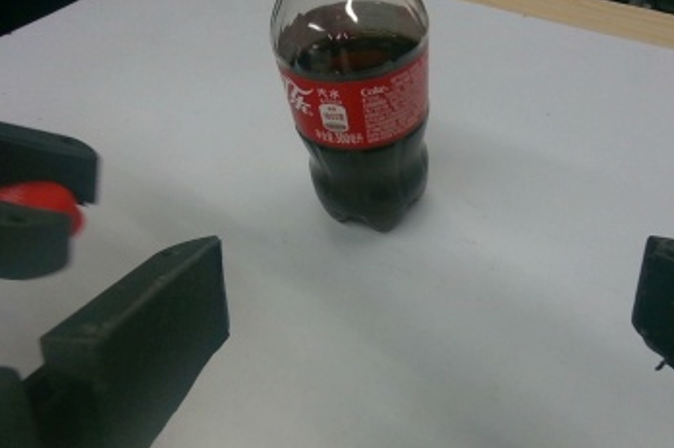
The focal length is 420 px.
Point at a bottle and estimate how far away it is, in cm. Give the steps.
Location: (360, 116)
Endpoints: (292, 112), (427, 112)
Size in pixels = 427 - 292 = 135 px
Real size: about 5.6 cm
Distance from the camera = focal length * real size / size in pixels = 420 * 5.6 / 135 = 17.4 cm
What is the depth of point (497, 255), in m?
0.219
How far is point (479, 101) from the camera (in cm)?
29.8
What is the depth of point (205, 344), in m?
0.081
